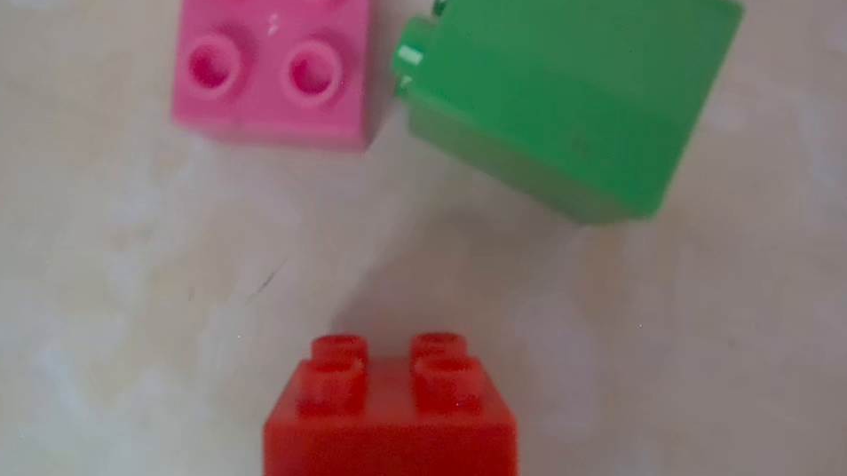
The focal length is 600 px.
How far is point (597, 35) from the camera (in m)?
0.086
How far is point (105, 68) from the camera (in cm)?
11.9
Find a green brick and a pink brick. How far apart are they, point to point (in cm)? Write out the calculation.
Green brick: pixel (560, 69), depth ≈ 8.5 cm
Pink brick: pixel (270, 73), depth ≈ 9.9 cm
Offset in the image plane ≈ 4.4 cm
Depth offset = 9.9 − 8.5 = 1.4 cm
Total distance = √(offset in the image plane² + depth offset²) = √(4.4² + 1.4²) = 4.6 cm
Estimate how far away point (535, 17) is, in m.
0.086
